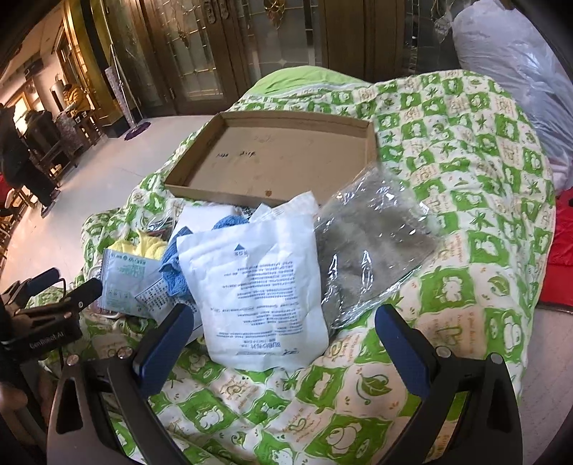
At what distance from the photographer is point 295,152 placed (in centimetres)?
33.6

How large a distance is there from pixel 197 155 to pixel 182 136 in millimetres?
1455

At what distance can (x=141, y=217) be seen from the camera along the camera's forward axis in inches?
11.37

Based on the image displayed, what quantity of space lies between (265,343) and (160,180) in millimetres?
310

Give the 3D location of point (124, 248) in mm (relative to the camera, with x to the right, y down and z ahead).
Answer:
(-215, 11, 234)

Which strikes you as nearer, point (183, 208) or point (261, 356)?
point (261, 356)

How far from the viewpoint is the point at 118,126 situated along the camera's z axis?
5.704ft

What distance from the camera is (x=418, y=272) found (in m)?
0.15

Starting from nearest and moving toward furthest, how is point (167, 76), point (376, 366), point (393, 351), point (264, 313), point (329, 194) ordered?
point (393, 351) < point (376, 366) < point (264, 313) < point (329, 194) < point (167, 76)

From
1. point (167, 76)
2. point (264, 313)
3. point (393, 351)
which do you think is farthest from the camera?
point (167, 76)

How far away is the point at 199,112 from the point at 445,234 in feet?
6.87

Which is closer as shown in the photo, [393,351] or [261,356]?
[393,351]

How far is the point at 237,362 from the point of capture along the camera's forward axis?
6.94 inches

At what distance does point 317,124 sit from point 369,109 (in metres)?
0.10

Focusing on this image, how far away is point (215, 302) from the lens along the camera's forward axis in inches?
6.43

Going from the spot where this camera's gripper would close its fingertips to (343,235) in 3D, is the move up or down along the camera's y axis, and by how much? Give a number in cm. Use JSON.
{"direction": "up", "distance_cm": 4.0}

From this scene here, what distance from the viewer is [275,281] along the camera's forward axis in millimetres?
155

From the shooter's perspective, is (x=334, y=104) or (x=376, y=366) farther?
(x=334, y=104)

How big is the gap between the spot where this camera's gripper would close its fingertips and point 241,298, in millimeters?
46

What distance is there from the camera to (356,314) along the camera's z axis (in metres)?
0.17

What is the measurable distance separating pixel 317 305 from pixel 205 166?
0.30 meters

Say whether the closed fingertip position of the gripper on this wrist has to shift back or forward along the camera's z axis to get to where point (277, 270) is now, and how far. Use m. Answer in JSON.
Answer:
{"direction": "forward", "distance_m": 0.026}

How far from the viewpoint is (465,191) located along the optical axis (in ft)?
0.57

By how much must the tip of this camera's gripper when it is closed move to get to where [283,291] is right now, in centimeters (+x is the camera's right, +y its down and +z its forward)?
(-0.2, 0.1, 2.6)

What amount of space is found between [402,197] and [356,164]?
0.567 ft

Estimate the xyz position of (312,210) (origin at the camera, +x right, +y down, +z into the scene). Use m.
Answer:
(0.027, -0.030, 0.218)

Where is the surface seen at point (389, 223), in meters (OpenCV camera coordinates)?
(0.086, -0.013, 0.165)
